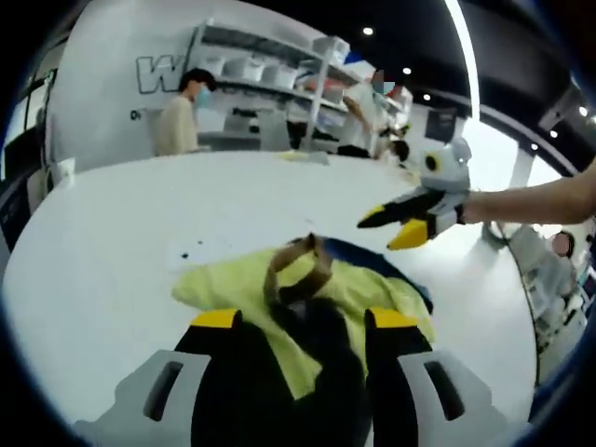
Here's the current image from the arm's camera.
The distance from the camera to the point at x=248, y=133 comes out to 71 inches.
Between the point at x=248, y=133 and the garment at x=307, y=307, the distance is 79 inches.
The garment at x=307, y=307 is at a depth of 6 inches.
